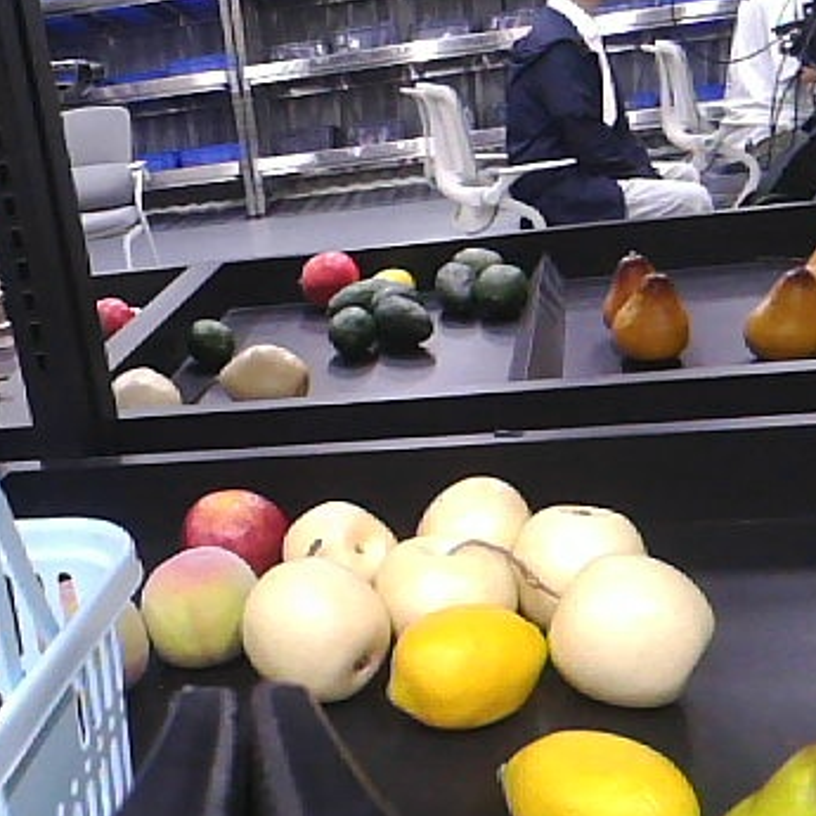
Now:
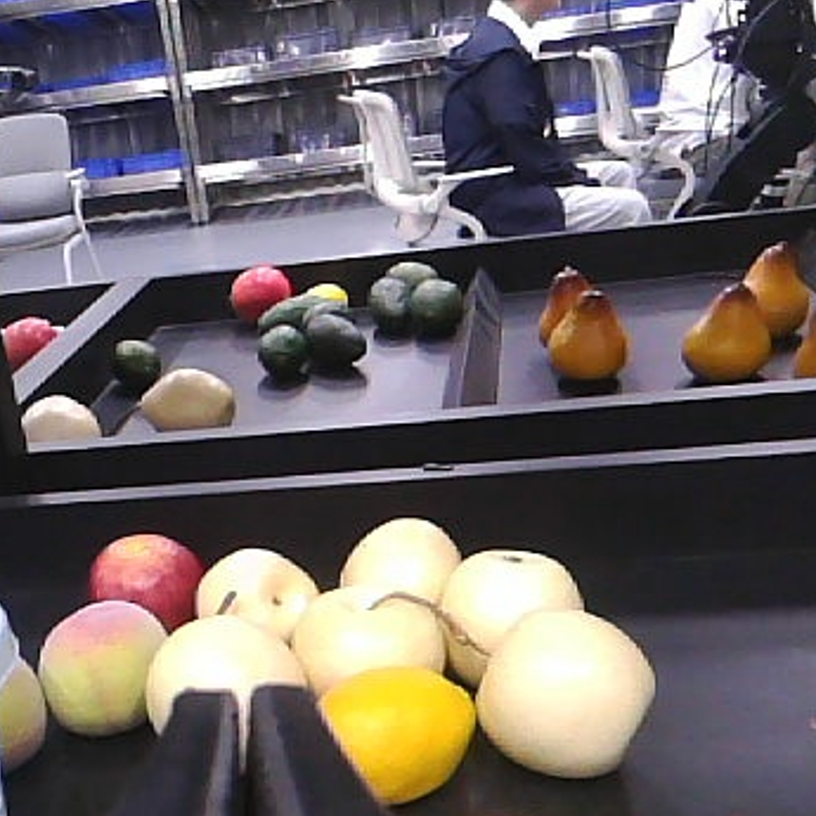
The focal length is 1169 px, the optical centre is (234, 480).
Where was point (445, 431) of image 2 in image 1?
[514, 401]
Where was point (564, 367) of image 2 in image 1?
[627, 347]
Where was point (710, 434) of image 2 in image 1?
[771, 406]
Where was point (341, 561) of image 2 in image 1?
[418, 514]
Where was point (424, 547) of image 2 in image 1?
[497, 502]
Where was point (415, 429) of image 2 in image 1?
[485, 399]
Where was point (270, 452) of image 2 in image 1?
[347, 420]
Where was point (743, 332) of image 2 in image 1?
[804, 314]
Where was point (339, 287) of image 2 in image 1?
[406, 271]
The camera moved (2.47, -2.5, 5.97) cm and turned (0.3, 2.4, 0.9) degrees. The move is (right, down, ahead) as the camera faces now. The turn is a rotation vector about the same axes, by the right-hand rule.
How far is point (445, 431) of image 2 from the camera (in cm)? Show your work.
Same point in image 1: (514, 401)
Lens distortion: small
Without the rotation = (514, 401) rotated by (-0.3, -2.4, -0.9) degrees = (461, 404)
Parallax in y = 404 - 431 = -27 px
Pixels from centre = 404 - 480 = -76 px
Depth = (focal length * move down - pixels from centre * move ahead) / parallax = (1169 * (-2.5) - (-76) * 5.97) / (-27) = (-2922.5 - (-453.72)) / (-27) = -2468.78 / (-27) = 91.4 cm
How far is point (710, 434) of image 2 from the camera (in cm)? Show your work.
Same point in image 1: (771, 406)
Lens distortion: small
Without the rotation = (771, 406) rotated by (-0.3, -2.4, -0.9) degrees = (711, 406)
Parallax in y = 406 - 434 = -28 px
Pixels from centre = 406 - 480 = -74 px
Depth = (focal length * move down - pixels from centre * move ahead) / parallax = (1169 * (-2.5) - (-74) * 5.97) / (-28) = (-2922.5 - (-441.78)) / (-28) = -2480.72 / (-28) = 88.6 cm
